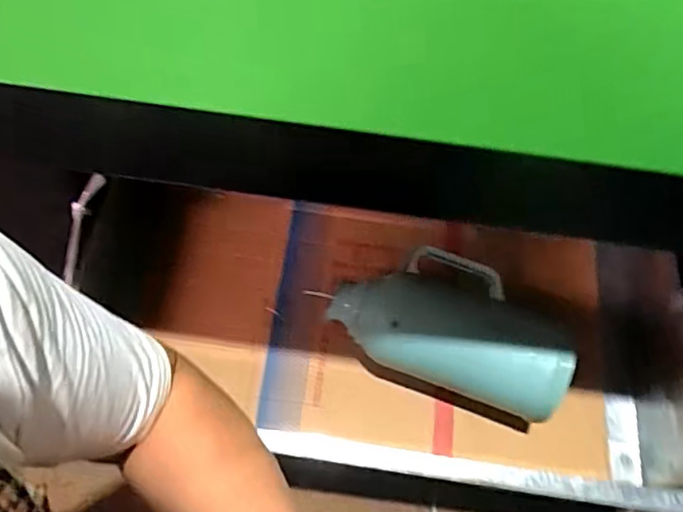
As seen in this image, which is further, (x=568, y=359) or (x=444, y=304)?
(x=444, y=304)

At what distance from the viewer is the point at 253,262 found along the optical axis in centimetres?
105.9

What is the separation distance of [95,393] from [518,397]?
658mm

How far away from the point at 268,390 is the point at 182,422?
540 millimetres

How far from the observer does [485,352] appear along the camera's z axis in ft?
2.681

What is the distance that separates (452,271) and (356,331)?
179mm

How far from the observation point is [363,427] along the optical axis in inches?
36.10

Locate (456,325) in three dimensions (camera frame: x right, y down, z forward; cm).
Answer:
(17.6, 10.6, 88.3)

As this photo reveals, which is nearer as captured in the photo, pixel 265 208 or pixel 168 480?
pixel 168 480

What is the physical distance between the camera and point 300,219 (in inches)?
41.02

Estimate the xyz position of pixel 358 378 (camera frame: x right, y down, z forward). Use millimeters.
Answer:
(28, 197, 931)

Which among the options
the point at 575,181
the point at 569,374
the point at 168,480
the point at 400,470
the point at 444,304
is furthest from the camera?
the point at 444,304

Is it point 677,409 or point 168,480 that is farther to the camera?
point 677,409

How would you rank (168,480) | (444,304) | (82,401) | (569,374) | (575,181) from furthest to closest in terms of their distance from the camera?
(444,304) > (569,374) > (575,181) > (168,480) > (82,401)

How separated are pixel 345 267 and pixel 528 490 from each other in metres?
0.470

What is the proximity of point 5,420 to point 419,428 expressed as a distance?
75.4 cm

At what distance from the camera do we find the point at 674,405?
956mm

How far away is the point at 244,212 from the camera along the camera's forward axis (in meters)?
1.030

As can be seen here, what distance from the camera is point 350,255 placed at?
1039 mm

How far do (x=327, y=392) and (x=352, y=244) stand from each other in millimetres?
267

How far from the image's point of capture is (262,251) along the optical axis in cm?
105.5

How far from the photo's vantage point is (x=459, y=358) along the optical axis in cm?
82.9

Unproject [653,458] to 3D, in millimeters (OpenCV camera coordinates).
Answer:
(497, 322, 921)
